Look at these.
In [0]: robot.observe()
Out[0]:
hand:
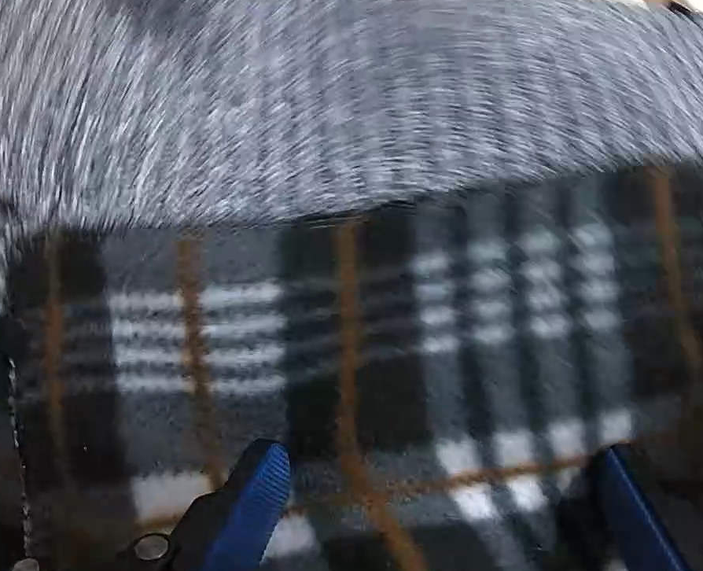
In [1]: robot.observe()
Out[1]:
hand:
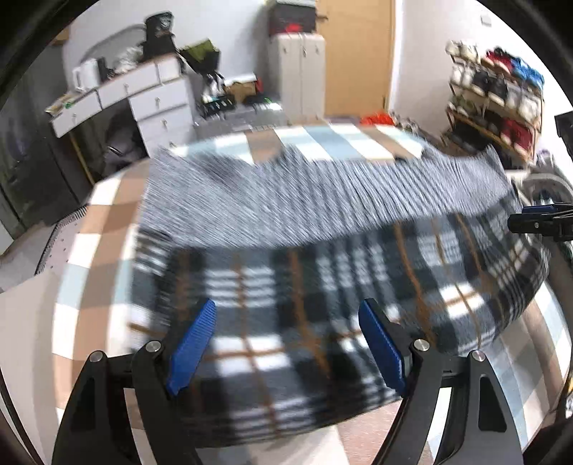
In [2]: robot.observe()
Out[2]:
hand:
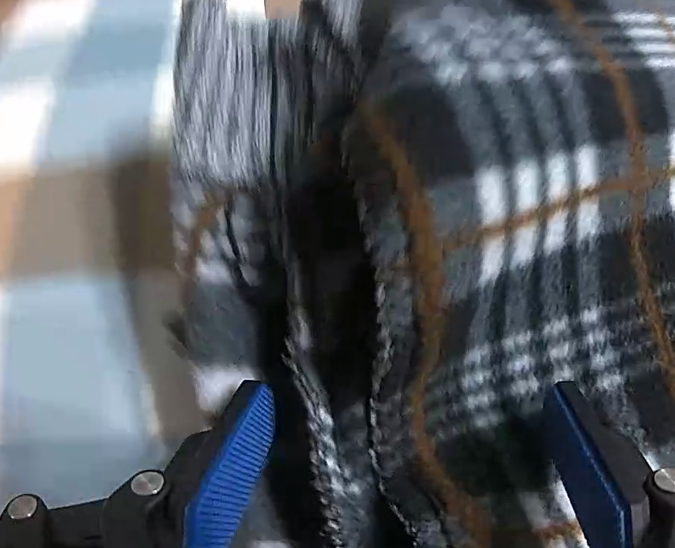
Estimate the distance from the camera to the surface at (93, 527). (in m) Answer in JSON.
{"value_m": 0.067}
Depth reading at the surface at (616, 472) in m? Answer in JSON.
{"value_m": 0.069}
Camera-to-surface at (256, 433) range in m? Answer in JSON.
{"value_m": 0.102}
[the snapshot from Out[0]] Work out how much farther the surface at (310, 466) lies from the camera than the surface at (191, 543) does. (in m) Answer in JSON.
{"value_m": 0.035}
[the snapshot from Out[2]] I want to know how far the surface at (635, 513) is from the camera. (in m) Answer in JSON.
{"value_m": 0.058}
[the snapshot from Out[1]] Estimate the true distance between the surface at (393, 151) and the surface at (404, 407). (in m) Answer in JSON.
{"value_m": 0.419}
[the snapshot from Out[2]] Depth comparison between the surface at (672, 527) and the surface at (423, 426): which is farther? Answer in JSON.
{"value": "surface at (423, 426)"}
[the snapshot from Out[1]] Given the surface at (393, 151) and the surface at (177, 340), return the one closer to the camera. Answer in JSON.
{"value": "surface at (177, 340)"}
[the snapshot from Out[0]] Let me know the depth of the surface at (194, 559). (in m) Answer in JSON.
{"value_m": 0.070}
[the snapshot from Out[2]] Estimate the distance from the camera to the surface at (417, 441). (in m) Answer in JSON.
{"value_m": 0.105}
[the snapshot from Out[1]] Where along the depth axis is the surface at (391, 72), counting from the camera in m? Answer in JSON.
{"value_m": 1.283}
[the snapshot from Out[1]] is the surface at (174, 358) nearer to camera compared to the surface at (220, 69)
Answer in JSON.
{"value": true}
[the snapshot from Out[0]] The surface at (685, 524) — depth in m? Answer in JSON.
{"value_m": 0.063}
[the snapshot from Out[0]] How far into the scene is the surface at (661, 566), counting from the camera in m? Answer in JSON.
{"value_m": 0.060}
